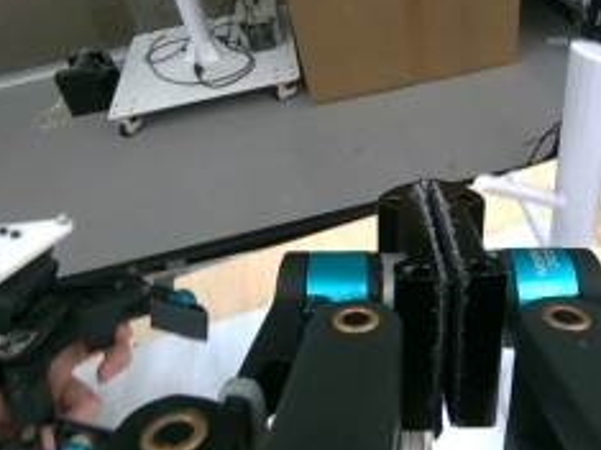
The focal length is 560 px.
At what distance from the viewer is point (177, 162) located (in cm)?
179.3

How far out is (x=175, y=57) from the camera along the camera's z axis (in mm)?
2135

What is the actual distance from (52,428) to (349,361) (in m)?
0.276

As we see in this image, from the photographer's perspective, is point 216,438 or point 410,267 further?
point 410,267

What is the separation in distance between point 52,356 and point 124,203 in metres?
1.419

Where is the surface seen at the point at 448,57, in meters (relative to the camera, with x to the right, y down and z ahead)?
(0.496, -0.560, 1.797)

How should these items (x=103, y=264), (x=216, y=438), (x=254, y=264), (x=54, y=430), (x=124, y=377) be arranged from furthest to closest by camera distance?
(x=103, y=264)
(x=254, y=264)
(x=124, y=377)
(x=54, y=430)
(x=216, y=438)

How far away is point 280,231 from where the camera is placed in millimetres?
1473

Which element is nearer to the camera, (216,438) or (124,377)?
(216,438)

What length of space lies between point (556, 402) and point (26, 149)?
87.77 inches

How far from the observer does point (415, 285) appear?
80 millimetres

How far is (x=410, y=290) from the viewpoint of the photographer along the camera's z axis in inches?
3.17

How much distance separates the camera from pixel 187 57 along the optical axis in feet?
6.881

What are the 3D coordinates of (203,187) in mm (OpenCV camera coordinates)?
(-278, -110, 1673)

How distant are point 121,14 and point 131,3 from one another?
0.062m

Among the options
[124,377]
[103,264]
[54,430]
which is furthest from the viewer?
[103,264]

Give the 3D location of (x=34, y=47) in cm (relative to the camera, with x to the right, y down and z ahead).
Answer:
(-106.4, -72.1, 236.1)

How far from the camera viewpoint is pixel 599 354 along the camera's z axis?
0.061 m

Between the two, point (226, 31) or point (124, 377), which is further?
point (226, 31)

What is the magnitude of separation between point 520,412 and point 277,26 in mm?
2137

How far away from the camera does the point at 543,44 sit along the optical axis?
6.108 ft

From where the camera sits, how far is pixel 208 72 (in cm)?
201.8

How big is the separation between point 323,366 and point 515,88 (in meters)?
1.848
